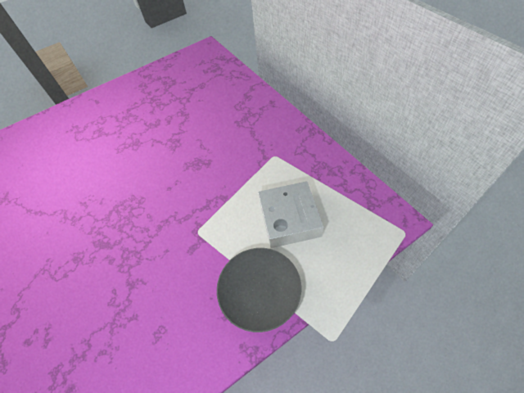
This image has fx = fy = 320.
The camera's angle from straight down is 34 degrees.
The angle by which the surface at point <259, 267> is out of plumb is 64 degrees.
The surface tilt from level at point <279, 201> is 0 degrees.
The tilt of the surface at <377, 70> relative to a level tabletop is 90 degrees.
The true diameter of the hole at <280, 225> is 1.4 inches.
